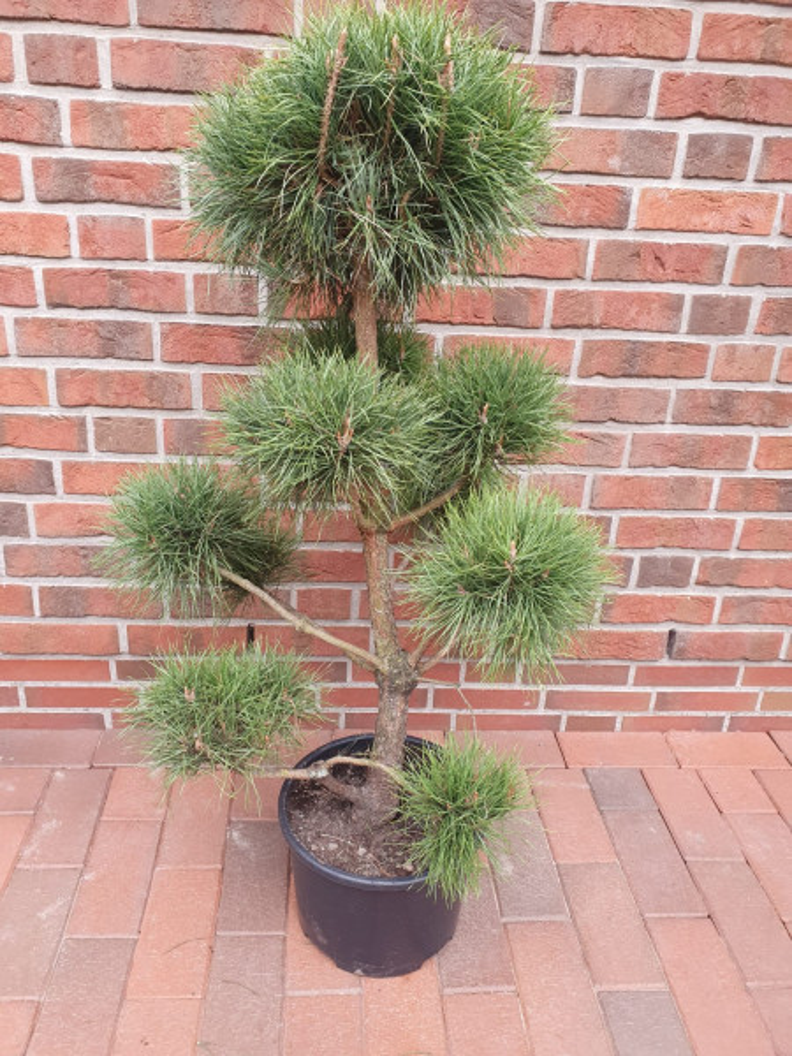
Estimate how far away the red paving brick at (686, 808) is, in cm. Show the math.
Edge pixels: (644, 769), (741, 859)
True span ≈ 29.3 cm
Apparent span = sqrt((741 - 644)^2 + (859 - 769)^2) = 132 px
Focal length ≈ 860 px
Distance = focal length * true span / apparent span = 860 * 29.3 / 132 = 190.9 cm
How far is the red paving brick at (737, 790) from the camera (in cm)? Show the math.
Edge pixels: (698, 769), (774, 813)
True span ≈ 20.2 cm
Apparent span = sqrt((774 - 698)^2 + (813 - 769)^2) = 88 px
Distance = focal length * true span / apparent span = 860 * 20.2 / 88 = 197.4 cm
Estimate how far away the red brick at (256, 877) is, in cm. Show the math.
Edge pixels: (259, 820), (250, 934)
True span ≈ 22.5 cm
Apparent span = sqrt((259 - 250)^2 + (934 - 820)^2) = 114 px
Distance = focal length * true span / apparent span = 860 * 22.5 / 114 = 169.7 cm
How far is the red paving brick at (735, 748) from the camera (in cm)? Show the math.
Edge pixels: (672, 750), (781, 751)
True span ≈ 26.9 cm
Apparent span = sqrt((781 - 672)^2 + (751 - 750)^2) = 109 px
Distance = focal length * true span / apparent span = 860 * 26.9 / 109 = 212.2 cm
